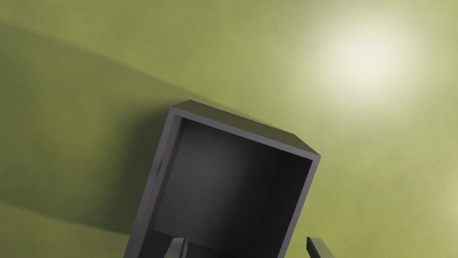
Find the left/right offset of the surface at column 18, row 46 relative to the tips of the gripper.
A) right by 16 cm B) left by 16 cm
B) left by 16 cm
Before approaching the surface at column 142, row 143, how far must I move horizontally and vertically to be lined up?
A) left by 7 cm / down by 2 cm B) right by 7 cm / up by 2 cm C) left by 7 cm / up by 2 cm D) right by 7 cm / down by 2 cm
C) left by 7 cm / up by 2 cm
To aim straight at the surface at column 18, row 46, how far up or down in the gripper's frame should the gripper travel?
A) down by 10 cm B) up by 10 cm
B) up by 10 cm
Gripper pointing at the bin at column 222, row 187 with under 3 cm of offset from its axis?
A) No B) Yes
B) Yes
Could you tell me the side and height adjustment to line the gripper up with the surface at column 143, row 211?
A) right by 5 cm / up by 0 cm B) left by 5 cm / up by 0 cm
B) left by 5 cm / up by 0 cm
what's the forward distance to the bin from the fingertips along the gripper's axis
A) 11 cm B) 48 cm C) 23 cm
A) 11 cm
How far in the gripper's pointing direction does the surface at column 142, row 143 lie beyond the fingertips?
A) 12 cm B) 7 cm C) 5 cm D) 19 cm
A) 12 cm
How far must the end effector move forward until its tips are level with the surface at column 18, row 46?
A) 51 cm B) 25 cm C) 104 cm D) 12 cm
D) 12 cm
